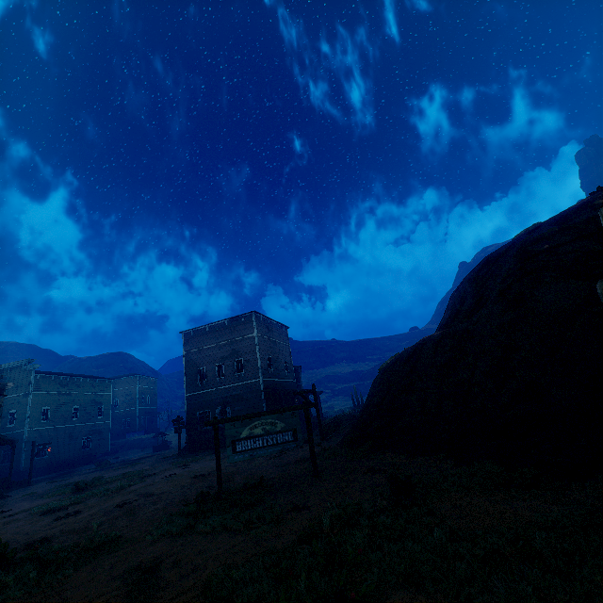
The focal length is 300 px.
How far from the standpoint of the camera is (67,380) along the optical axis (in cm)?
3900

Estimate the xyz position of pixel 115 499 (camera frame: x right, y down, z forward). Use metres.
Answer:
(-7.18, 7.66, 11.64)

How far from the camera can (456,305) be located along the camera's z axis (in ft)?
44.8

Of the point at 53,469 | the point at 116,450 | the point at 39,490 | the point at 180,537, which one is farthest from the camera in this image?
the point at 116,450

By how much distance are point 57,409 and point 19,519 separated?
107 ft

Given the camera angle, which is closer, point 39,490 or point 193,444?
point 39,490

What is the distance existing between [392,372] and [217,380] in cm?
1915

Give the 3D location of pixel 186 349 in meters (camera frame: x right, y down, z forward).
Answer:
(-11.27, 4.65, 29.44)

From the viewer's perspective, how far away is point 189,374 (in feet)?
93.6

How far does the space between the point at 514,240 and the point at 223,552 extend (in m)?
13.8

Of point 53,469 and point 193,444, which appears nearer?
point 193,444

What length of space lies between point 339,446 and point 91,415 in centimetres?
4310

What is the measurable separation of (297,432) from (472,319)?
21.7 feet

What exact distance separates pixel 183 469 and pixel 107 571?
480 inches

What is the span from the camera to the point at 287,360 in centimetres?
3266

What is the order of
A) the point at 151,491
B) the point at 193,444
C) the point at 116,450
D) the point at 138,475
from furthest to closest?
the point at 116,450 > the point at 193,444 > the point at 138,475 > the point at 151,491

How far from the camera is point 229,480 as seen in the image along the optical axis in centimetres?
1132

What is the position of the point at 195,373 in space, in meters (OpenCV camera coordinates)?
(-9.96, 6.77, 28.33)

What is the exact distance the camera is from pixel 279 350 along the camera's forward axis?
31.2 m

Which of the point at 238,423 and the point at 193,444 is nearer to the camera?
the point at 238,423

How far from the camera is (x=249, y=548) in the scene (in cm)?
515

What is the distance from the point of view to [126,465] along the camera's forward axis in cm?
2608

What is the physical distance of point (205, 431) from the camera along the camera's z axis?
26406 millimetres
